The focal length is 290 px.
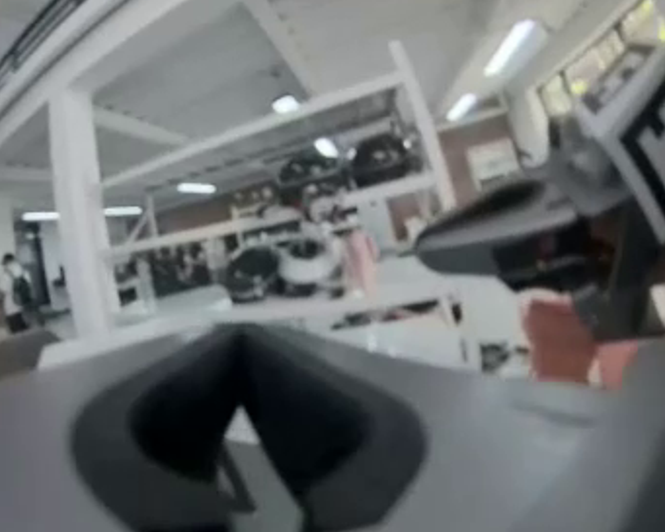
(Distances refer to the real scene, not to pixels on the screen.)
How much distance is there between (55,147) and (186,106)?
163.3 cm

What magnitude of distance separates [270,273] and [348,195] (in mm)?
588

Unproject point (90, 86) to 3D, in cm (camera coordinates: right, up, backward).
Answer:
(-157.7, 115.0, -124.6)

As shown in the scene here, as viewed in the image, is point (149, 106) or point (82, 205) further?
point (149, 106)

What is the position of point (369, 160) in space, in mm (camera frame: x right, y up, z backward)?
(169, 426, -1202)

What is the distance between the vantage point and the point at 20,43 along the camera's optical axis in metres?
1.276

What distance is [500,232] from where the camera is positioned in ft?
0.544

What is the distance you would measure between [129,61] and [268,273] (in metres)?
1.570

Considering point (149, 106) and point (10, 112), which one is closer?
point (10, 112)

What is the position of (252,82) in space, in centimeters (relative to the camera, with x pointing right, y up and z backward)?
(-72.2, 183.0, -248.2)

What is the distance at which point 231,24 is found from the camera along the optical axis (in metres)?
1.544

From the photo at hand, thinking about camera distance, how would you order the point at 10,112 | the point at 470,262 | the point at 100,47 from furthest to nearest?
the point at 10,112
the point at 100,47
the point at 470,262

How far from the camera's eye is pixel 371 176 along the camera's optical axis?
1.215 meters

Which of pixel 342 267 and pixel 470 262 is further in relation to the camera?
pixel 342 267

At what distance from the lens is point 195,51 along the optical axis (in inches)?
66.84

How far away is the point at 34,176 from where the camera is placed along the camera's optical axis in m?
2.453

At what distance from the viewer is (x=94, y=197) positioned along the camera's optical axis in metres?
1.436

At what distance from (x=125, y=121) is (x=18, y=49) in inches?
64.41

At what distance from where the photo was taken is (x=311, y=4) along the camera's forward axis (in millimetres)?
1614

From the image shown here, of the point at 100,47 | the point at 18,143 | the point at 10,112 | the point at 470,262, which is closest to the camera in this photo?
the point at 470,262

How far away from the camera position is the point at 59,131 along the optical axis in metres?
1.199

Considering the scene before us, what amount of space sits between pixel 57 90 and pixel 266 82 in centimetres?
202.8

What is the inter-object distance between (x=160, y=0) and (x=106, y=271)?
172.0cm
